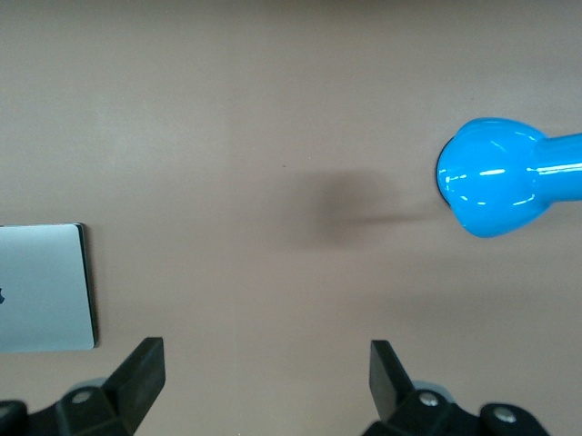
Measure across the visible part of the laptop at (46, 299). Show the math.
True span ~ 21.0 cm
Endpoints: (44, 224), (48, 349)
Span in the image = sqrt((48 - 44)**2 + (349 - 224)**2) = 125 px
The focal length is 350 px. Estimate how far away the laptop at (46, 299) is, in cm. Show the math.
Depth = focal length * true span / span in the image = 350 * 21.0 / 125 = 58.8 cm
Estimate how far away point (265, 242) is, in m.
0.570
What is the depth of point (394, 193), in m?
0.562
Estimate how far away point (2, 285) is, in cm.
56.9
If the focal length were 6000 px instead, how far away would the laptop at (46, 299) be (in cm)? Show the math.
Depth = focal length * true span / span in the image = 6000 * 21.0 / 125 = 1008.0 cm
